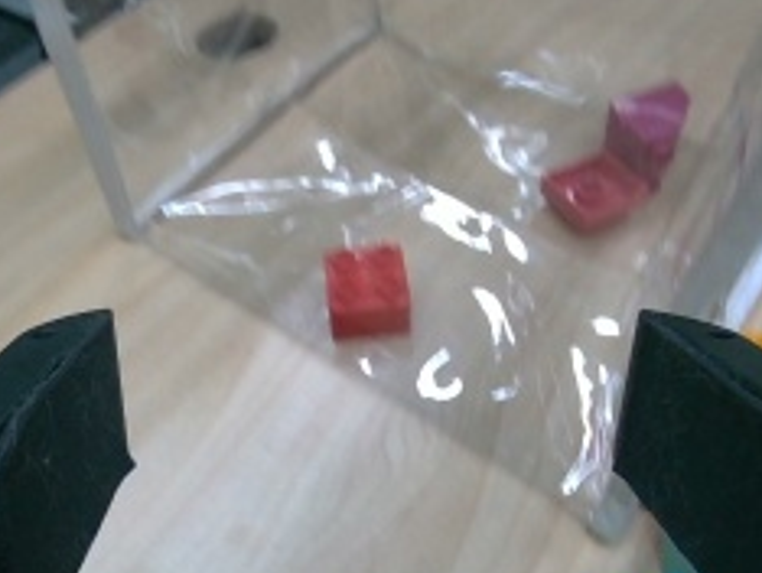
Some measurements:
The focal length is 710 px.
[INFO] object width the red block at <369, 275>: 31 mm.
